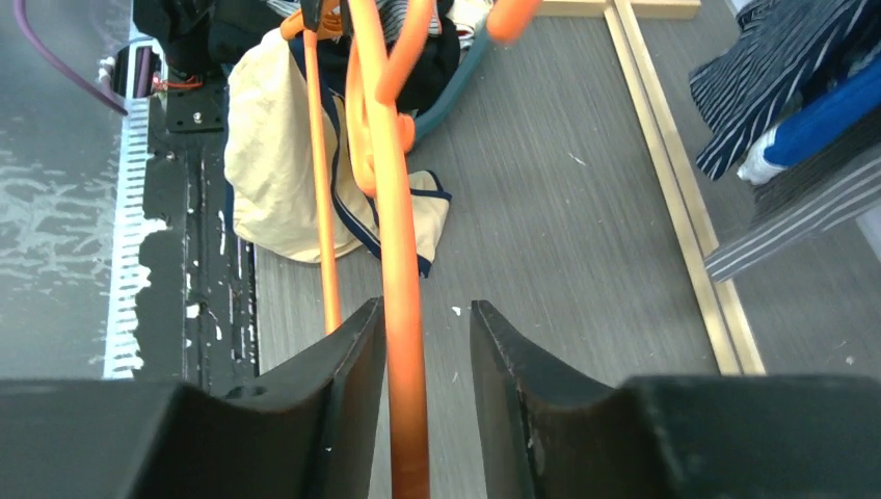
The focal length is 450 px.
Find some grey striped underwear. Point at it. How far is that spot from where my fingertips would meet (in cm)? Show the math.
Where the fingertips would meet: pixel (425, 309), depth: about 14.9 cm
Grey striped underwear: pixel (824, 191), depth: about 25.1 cm
Ahead = object depth - fingertip depth = 25.1 - 14.9 = 10.2 cm
Right of the fingertips: about 22.3 cm
Down from the fingertips: about -5.4 cm
Total distance = sqrt(ahead^2 + right^2 + down^2) = sqrt(10.2^2 + 22.3^2 + (-5.4)^2) = 25.1 cm
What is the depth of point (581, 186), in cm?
52.3
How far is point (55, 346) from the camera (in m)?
0.394
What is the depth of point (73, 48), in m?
0.522
